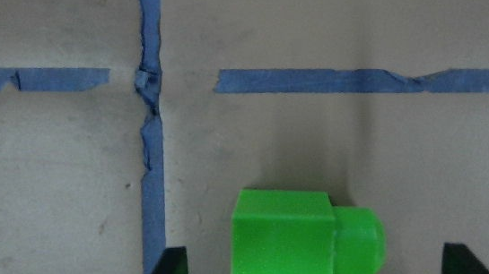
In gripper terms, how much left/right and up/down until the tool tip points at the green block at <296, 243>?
Left 6 mm, up 9 mm.
